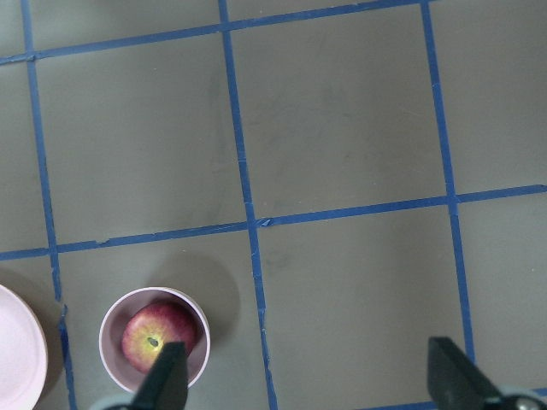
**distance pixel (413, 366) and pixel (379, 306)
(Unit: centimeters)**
About 8.1 cm.

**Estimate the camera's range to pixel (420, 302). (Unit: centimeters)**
About 46.4 cm.

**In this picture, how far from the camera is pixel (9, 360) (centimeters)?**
About 47.8 cm.

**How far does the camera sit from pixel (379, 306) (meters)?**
About 0.466 m.

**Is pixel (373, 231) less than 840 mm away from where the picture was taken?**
Yep.

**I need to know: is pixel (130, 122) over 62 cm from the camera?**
Nope.

